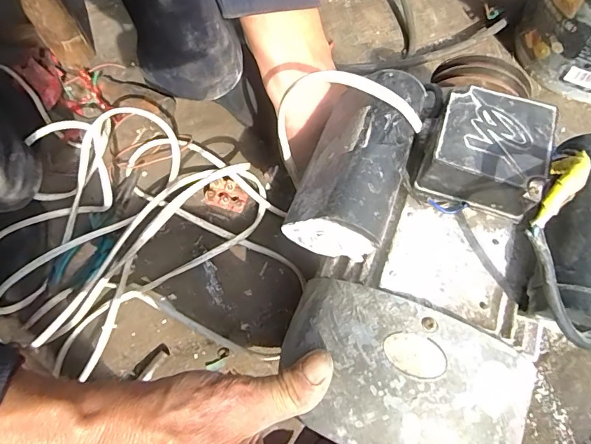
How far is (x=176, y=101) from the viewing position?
534 millimetres

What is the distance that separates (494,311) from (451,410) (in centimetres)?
6.4

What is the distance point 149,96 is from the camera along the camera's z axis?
1.681ft

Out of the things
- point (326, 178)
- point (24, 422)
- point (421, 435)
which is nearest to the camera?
point (24, 422)

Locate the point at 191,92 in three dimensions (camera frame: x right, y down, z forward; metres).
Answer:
(-0.090, -0.113, 0.364)

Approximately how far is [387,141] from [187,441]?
20.1 centimetres

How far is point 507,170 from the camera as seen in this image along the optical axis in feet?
0.838

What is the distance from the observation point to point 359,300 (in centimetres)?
27.8

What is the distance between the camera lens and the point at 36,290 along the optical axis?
0.452 m

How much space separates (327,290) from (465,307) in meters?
0.089

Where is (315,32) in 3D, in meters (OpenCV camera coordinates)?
(0.017, -0.161, 0.351)

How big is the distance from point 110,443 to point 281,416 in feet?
0.291

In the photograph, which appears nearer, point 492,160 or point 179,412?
point 179,412

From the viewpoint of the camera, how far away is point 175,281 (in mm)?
464

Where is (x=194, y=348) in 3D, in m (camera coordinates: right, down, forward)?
(-0.100, 0.123, 0.439)

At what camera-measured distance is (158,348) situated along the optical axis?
0.441 m

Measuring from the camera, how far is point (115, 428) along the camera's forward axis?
224mm

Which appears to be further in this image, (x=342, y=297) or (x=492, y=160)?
(x=342, y=297)

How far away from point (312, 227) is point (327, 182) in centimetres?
3.1

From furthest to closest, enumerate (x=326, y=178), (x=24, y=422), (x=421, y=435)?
(x=326, y=178), (x=421, y=435), (x=24, y=422)

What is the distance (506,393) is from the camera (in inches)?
10.30

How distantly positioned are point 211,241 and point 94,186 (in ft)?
0.512

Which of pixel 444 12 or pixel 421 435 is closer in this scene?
pixel 421 435
